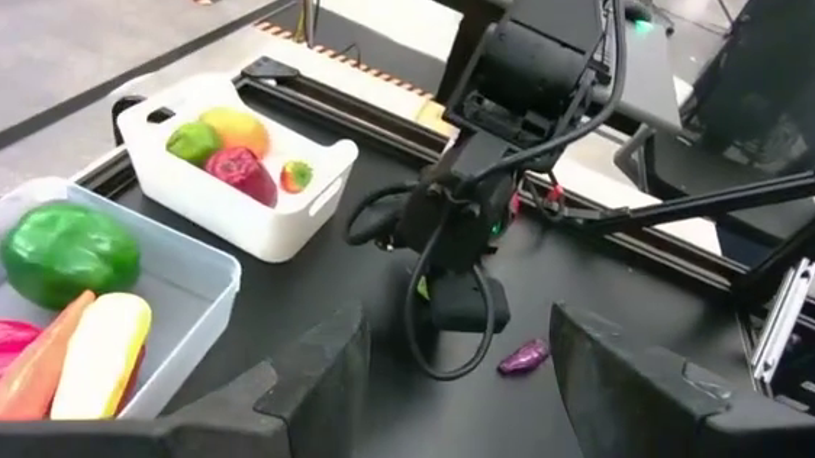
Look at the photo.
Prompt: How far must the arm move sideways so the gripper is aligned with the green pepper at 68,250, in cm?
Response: 26.4 centimeters to the left

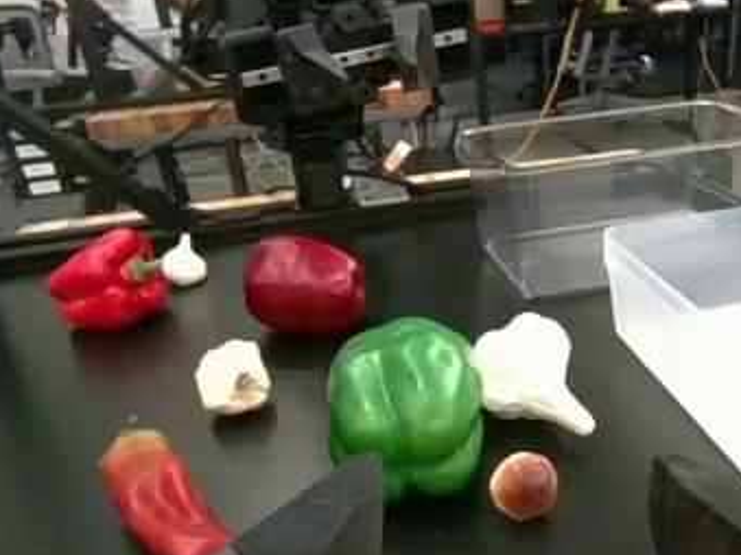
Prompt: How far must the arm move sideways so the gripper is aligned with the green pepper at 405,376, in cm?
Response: 3.8 centimeters to the left

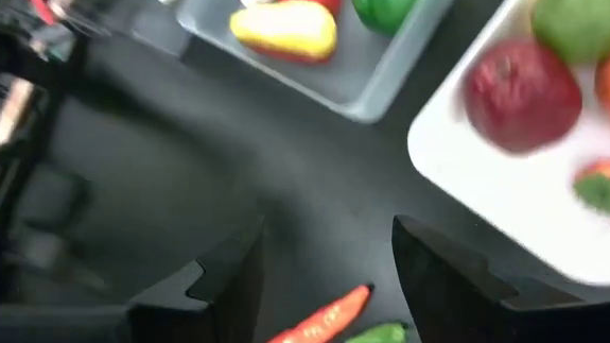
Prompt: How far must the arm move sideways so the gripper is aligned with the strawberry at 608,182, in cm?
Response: 18.1 centimeters to the right

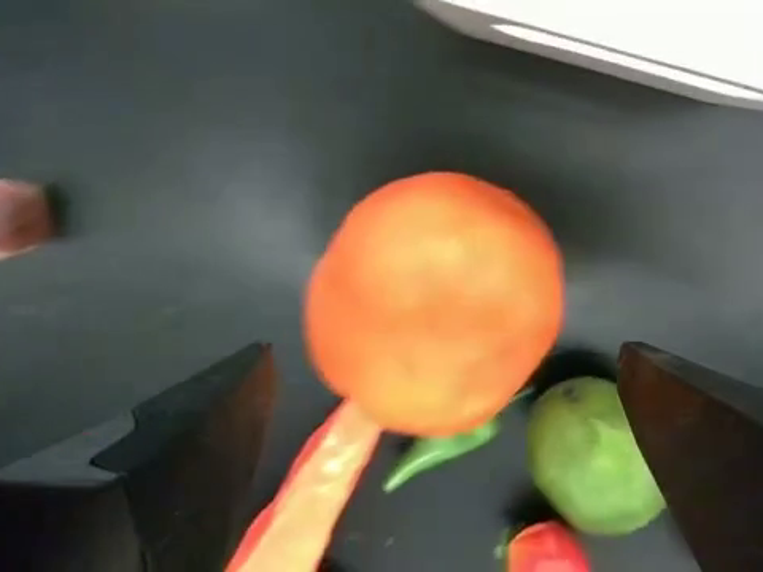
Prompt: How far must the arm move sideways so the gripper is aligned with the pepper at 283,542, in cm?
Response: 6.1 centimeters to the left

